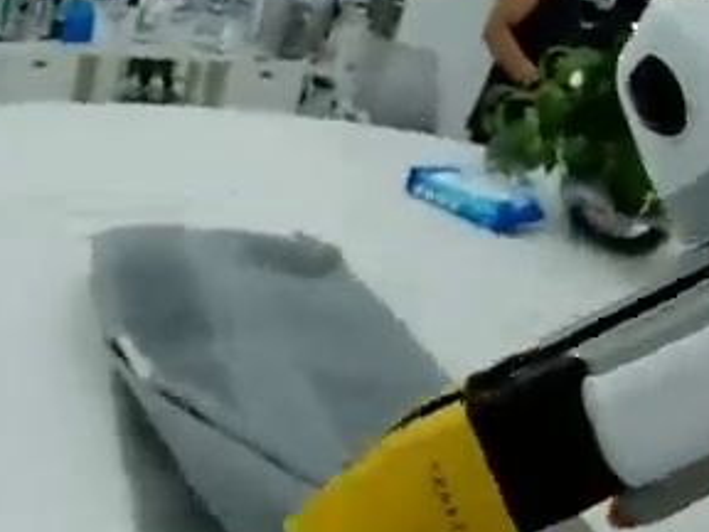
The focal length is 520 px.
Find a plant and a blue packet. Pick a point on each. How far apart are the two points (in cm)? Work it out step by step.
Plant: at (564, 124), depth ~ 63.7 cm
Blue packet: at (493, 208), depth ~ 61.2 cm
Offset across the image ~ 17.1 cm
Depth offset = 63.7 - 61.2 = 2.5 cm
Distance = sqrt(offset across the image**2 + depth offset**2) = sqrt(17.1**2 + 2.5**2) = 17.3 cm
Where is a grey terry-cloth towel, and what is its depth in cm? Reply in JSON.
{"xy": [259, 355], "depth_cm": 24.9}
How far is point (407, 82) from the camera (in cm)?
220.1
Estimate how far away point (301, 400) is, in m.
0.234
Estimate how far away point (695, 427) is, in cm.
7.7
